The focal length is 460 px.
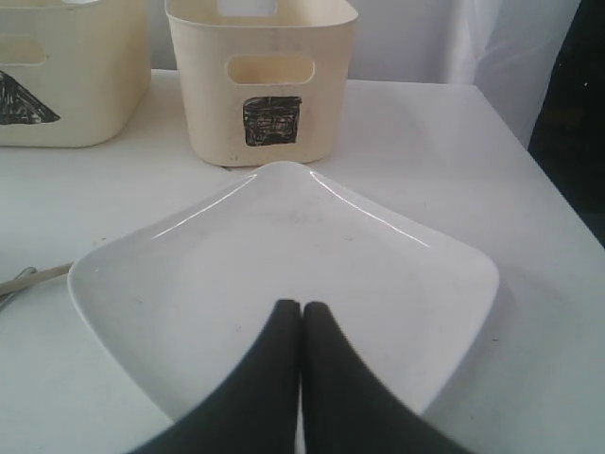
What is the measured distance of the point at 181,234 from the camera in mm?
403

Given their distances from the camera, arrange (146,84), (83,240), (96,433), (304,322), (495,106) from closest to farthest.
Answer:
(304,322) < (96,433) < (83,240) < (146,84) < (495,106)

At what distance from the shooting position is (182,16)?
0.503 meters

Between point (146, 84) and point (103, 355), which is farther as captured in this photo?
point (146, 84)

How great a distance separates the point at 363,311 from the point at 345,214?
117 millimetres

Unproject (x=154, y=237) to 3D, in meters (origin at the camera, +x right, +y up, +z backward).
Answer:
(-0.123, -0.026, -0.391)

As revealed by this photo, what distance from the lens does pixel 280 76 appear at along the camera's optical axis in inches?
20.40

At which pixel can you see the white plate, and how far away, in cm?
(283, 237), 40.8 cm

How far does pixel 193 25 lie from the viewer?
0.393 meters

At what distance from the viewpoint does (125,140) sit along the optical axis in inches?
21.55

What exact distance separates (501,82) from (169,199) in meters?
0.674

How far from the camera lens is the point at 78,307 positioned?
324mm

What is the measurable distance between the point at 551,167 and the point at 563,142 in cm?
8.1

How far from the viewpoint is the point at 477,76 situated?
2.761 feet

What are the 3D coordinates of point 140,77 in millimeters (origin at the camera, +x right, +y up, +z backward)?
(-212, 171, -617)

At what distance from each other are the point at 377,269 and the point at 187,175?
0.752 ft

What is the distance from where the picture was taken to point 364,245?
0.404 metres

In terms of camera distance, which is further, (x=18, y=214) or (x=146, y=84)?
(x=146, y=84)
